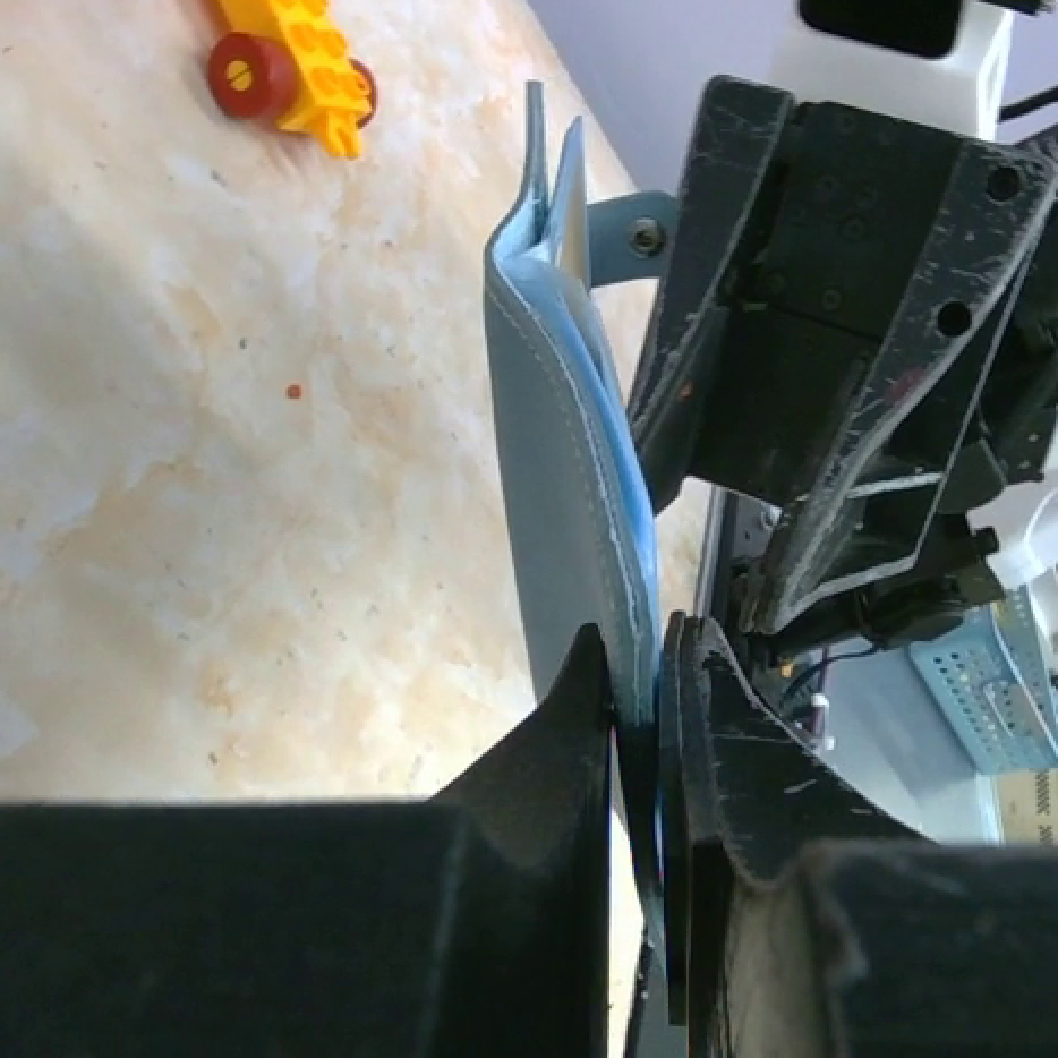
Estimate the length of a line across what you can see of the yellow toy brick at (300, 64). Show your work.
Physical span ≈ 5.5 cm
Opposite edges: (207, 64), (361, 64)
Span in pixels = 361 - 207 = 154 px
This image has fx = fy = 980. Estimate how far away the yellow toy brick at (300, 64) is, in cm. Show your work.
Depth = focal length * physical span / span in pixels = 980 * 5.5 / 154 = 35.0 cm
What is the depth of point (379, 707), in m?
0.304
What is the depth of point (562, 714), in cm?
10.8
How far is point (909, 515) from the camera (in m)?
0.245
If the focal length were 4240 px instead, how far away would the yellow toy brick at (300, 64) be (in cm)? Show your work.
Depth = focal length * physical span / span in pixels = 4240 * 5.5 / 154 = 151.4 cm
